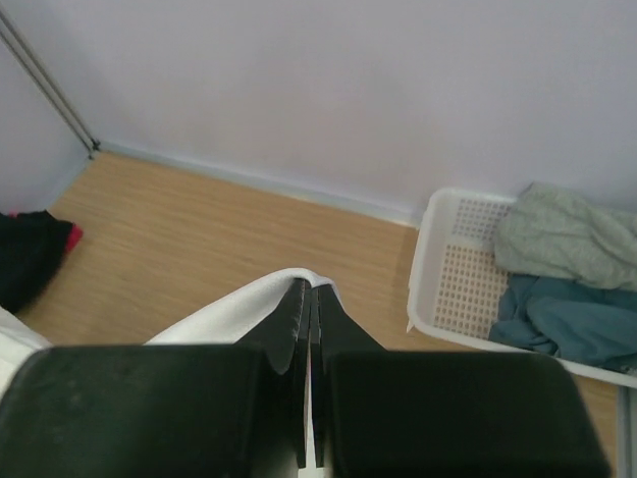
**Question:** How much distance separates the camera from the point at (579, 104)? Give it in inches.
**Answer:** 19.3

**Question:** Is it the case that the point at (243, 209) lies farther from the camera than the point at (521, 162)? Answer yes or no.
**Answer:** Yes

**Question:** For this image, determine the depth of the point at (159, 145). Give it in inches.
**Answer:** 36.2

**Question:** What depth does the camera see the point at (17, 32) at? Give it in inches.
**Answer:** 30.5

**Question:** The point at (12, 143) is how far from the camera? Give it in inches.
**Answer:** 33.0

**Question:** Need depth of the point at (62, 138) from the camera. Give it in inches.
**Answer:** 37.0

